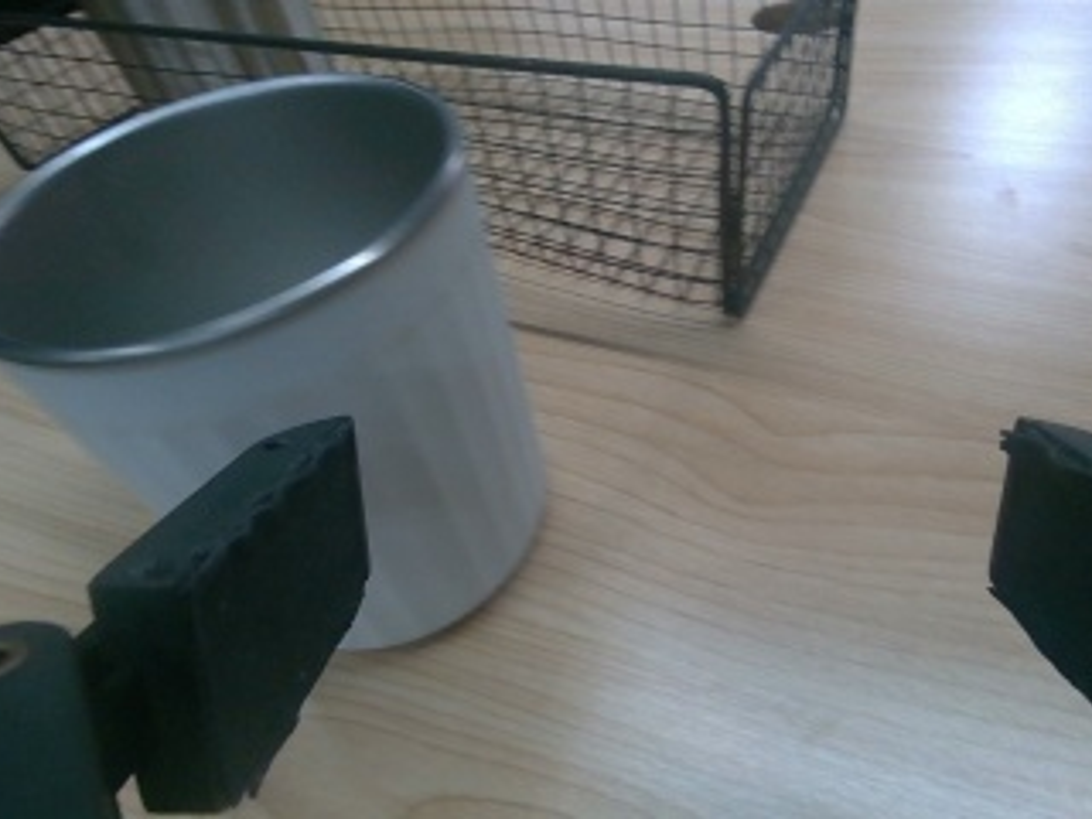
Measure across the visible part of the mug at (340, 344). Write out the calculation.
True span ≈ 12.2 cm
Edges: (107, 131), (537, 525)
Apparent span = √((537 - 107)² + (525 - 131)²) = 583 px
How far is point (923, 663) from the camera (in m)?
0.162
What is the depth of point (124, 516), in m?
0.213
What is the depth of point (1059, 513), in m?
0.081
